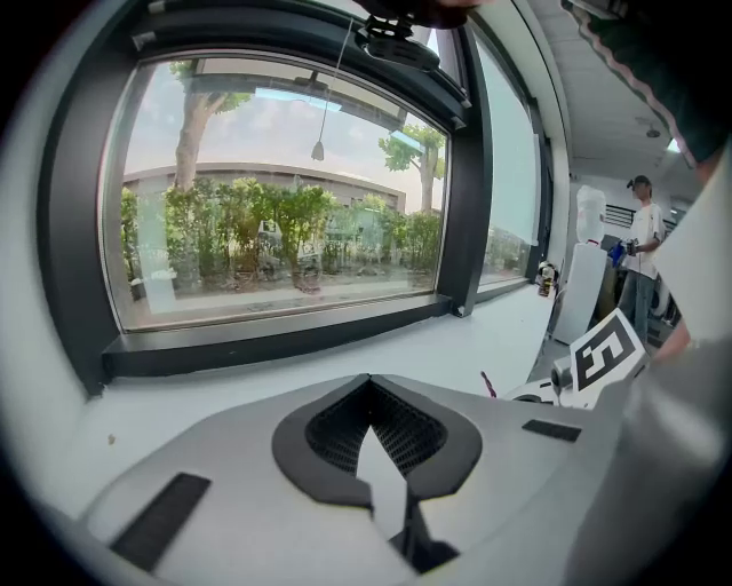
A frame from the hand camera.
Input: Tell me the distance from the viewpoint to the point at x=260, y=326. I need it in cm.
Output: 28.4 cm
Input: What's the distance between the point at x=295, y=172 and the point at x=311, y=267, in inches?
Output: 7.8 in
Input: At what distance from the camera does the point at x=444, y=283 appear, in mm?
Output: 556 mm
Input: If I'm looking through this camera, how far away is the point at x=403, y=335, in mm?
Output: 401 mm
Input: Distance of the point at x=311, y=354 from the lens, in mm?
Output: 311 mm
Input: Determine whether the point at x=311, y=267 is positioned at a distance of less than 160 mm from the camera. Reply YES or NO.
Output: NO
